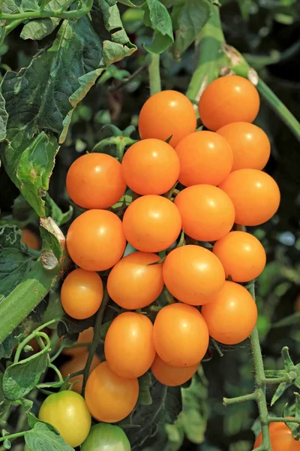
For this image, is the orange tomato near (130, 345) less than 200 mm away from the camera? No
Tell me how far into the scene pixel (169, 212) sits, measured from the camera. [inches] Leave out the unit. 17
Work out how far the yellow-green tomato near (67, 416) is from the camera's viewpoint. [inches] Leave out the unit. 17
